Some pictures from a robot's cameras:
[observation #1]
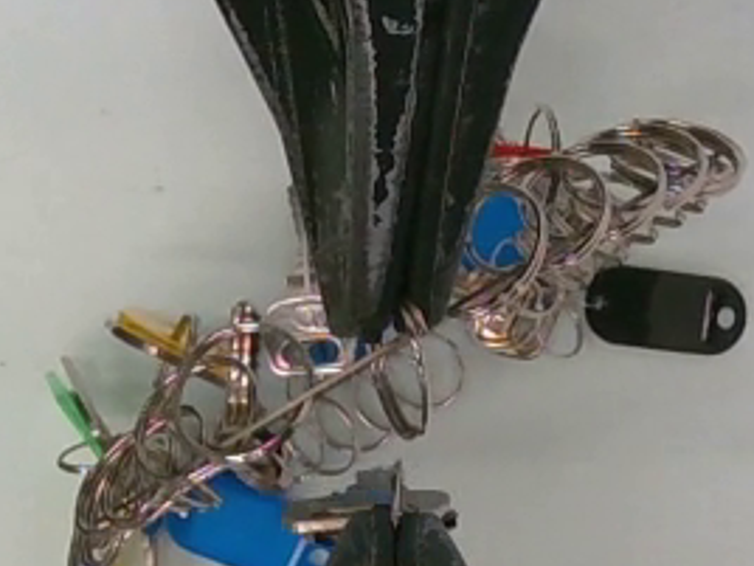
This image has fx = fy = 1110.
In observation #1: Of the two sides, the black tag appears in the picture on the right.
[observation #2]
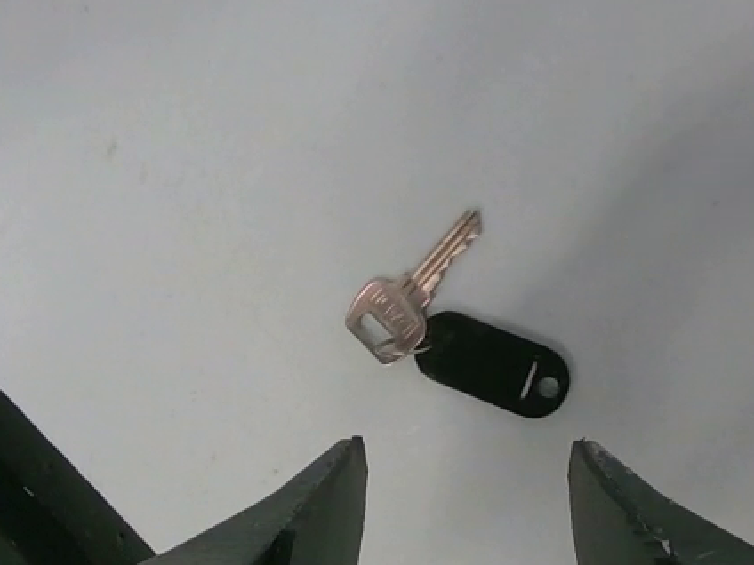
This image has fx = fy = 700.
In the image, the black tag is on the right.
